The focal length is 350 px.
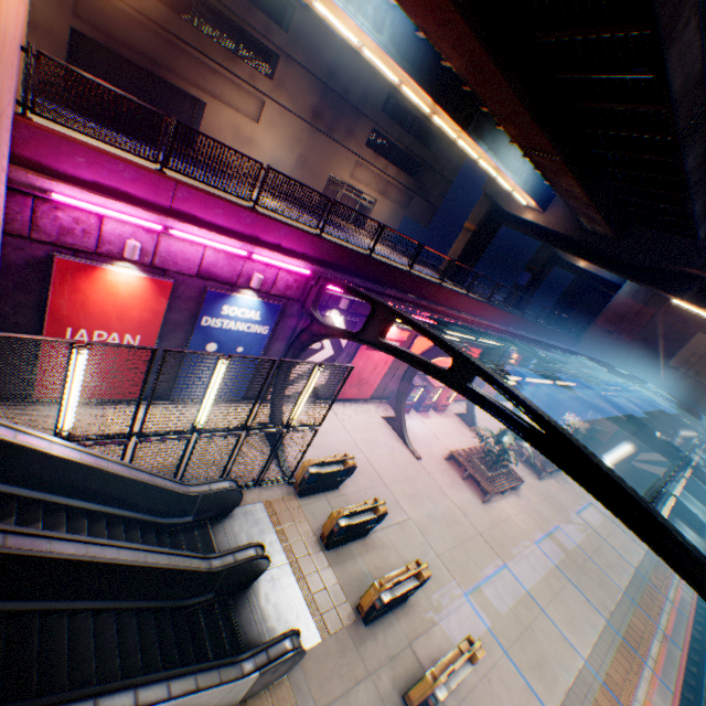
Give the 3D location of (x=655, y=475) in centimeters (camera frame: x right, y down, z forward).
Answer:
(2323, 944, 2708)

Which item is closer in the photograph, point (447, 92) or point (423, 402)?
point (447, 92)

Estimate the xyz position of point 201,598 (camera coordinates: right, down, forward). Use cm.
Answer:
(-325, 527, 757)

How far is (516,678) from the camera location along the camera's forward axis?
32.0 ft

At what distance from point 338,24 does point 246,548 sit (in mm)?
17811

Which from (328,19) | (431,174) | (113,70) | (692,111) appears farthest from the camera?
(431,174)

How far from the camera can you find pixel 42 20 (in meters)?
18.9

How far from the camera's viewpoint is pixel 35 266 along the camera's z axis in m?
8.23

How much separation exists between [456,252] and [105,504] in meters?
30.7

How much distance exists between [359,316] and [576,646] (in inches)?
541

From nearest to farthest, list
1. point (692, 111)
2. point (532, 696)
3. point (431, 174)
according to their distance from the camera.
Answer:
point (532, 696) → point (692, 111) → point (431, 174)

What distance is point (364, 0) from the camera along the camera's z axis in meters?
12.5

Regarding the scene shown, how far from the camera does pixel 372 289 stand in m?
14.2

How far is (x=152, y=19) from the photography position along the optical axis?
68.9 feet

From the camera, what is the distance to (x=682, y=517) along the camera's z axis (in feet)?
87.1

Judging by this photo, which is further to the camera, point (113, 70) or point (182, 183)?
point (113, 70)

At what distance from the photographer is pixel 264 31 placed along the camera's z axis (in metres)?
24.0

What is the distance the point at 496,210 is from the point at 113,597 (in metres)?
33.2

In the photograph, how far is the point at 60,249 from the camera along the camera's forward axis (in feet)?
27.2

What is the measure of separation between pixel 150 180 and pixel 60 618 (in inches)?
343

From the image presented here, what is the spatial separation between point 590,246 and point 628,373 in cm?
1179

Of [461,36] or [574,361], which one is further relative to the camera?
[574,361]

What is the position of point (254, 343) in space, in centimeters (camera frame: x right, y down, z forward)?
(-355, -34, 1269)
